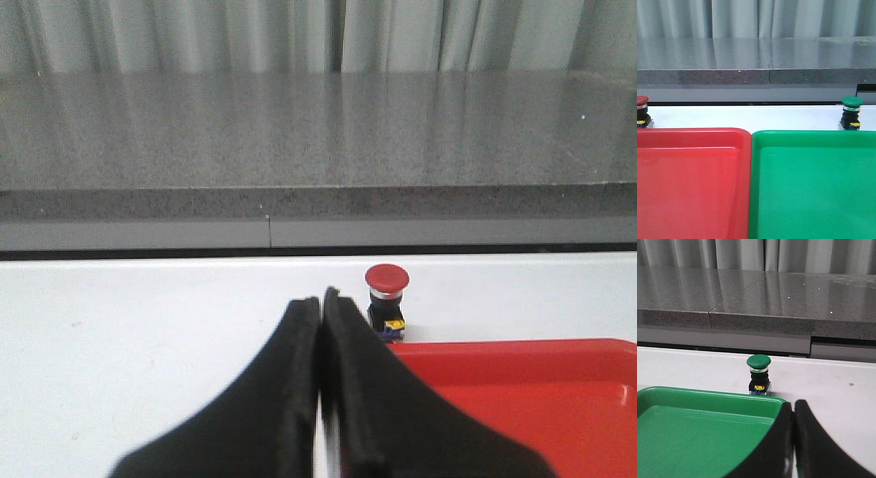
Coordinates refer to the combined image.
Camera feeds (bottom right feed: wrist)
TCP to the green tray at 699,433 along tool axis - 18.9 centimetres.
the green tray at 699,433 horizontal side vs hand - Left.
